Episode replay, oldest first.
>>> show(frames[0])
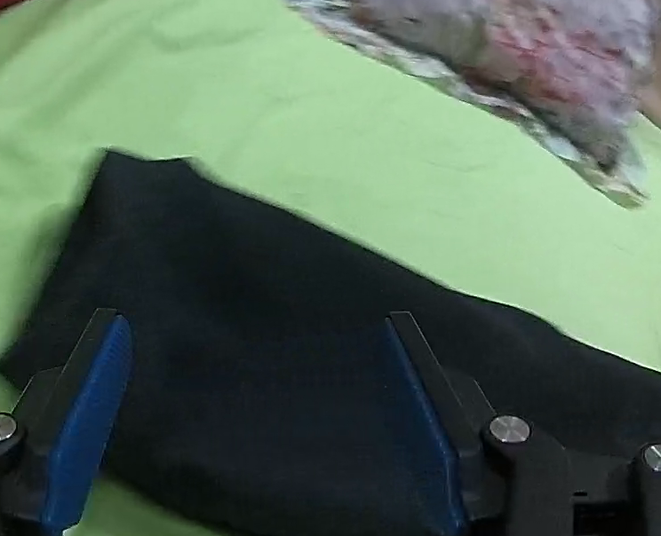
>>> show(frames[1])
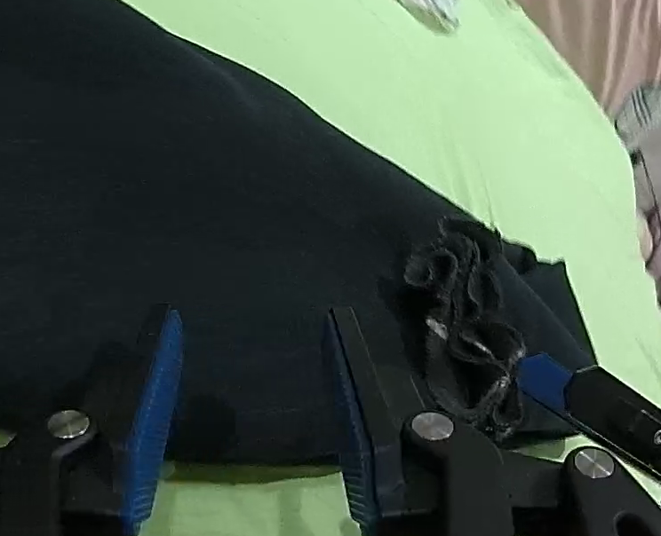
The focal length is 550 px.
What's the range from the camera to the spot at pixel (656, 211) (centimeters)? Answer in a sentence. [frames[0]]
The camera is separated from the spot at pixel (656, 211) by 58.9 cm.
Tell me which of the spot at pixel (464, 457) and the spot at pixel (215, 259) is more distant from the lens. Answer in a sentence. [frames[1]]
For the spot at pixel (464, 457) versus the spot at pixel (215, 259), the deeper object is the spot at pixel (215, 259).
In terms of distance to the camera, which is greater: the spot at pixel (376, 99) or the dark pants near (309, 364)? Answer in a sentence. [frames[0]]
Checking the spot at pixel (376, 99) against the dark pants near (309, 364), the farther from the camera turns out to be the spot at pixel (376, 99).
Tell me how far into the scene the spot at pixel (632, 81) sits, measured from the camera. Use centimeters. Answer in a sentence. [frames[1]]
In camera coordinates, the spot at pixel (632, 81) has a depth of 84.6 cm.
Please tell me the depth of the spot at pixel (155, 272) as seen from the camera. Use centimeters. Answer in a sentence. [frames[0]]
The camera sees the spot at pixel (155, 272) at a depth of 18.4 cm.
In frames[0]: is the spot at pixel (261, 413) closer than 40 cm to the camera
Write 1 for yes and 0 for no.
1
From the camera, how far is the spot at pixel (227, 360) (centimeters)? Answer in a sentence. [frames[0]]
Along the camera's viewing axis, the spot at pixel (227, 360) is 19.0 cm out.
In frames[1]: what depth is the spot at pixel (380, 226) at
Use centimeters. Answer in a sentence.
From where the picture was taken, the spot at pixel (380, 226) is about 24.5 cm away.
